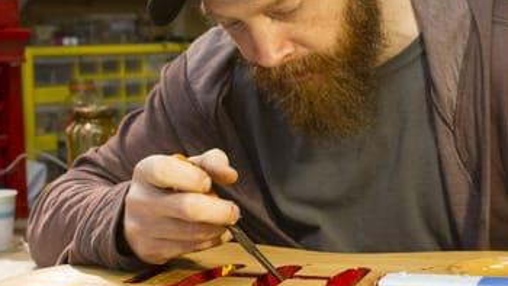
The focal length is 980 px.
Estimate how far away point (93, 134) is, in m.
1.80
